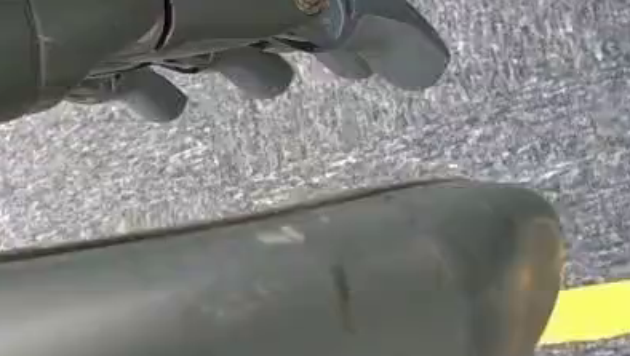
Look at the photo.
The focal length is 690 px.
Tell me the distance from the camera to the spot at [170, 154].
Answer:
75.3 centimeters
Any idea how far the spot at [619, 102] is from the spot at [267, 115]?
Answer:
31.7 centimeters
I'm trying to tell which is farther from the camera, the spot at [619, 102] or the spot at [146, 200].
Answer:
the spot at [146, 200]
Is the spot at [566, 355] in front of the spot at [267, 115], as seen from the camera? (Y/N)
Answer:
Y
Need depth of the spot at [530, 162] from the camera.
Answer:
57.7 centimeters
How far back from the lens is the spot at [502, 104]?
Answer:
59.3 centimeters
